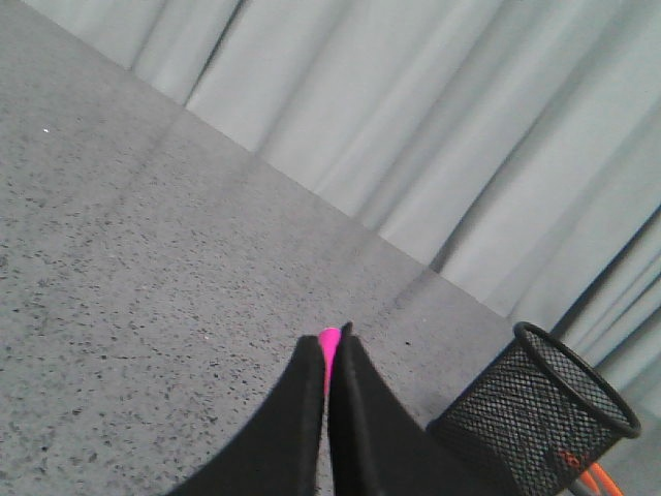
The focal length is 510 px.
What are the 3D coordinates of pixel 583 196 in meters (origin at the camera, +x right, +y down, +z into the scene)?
(0.338, -0.041, 0.690)

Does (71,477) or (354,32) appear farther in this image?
(354,32)

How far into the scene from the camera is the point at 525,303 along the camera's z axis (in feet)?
2.59

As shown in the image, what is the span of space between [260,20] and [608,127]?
0.45 meters

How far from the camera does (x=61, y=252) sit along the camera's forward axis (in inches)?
10.38

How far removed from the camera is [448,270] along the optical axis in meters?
0.74

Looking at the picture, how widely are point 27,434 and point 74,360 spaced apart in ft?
0.13

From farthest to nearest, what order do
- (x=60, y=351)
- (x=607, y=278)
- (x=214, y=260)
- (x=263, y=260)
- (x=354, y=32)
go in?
(x=607, y=278) > (x=354, y=32) > (x=263, y=260) > (x=214, y=260) > (x=60, y=351)

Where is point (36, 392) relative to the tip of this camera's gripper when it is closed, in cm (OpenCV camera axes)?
(-11.0, 2.8, 7.6)

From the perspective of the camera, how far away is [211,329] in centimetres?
28.9

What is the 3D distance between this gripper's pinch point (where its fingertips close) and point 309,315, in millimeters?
263

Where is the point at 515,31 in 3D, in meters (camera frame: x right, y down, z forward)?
(0.226, -0.240, 0.628)

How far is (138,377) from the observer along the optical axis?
0.748 ft

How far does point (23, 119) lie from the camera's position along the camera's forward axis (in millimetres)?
351

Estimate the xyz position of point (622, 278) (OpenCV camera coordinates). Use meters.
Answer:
(0.425, 0.075, 0.751)

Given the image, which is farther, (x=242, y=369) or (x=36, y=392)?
(x=242, y=369)

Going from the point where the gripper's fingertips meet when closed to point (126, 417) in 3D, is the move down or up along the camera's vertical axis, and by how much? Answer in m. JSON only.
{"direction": "down", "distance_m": 0.044}

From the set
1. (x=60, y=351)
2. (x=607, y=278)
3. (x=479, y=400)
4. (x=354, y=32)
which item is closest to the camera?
(x=60, y=351)

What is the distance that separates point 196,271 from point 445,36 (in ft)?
1.38

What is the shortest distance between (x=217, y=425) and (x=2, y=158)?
20.2 centimetres

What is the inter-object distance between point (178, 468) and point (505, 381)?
19.6 cm

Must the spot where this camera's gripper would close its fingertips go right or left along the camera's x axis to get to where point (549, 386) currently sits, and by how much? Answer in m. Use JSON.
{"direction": "right", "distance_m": 0.121}

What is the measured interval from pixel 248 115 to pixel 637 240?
58.0 centimetres

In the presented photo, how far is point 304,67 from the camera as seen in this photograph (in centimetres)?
61.3

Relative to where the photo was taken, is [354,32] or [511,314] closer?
[354,32]

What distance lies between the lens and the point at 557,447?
28.4 cm

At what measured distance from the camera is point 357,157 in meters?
0.65
